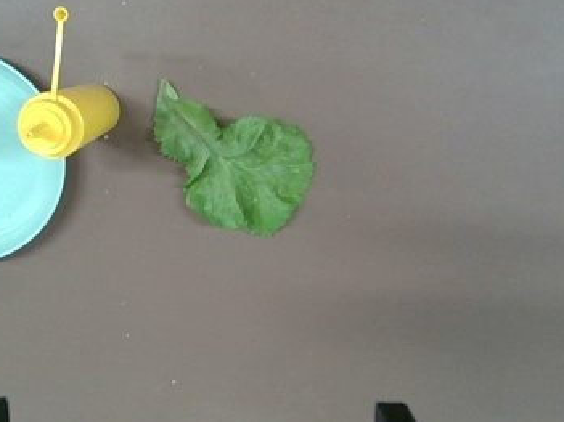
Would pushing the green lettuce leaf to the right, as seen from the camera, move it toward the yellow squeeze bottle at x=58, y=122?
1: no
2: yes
1
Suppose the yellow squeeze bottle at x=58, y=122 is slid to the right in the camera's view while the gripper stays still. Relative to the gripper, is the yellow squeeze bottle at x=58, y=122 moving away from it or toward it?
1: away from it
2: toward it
2
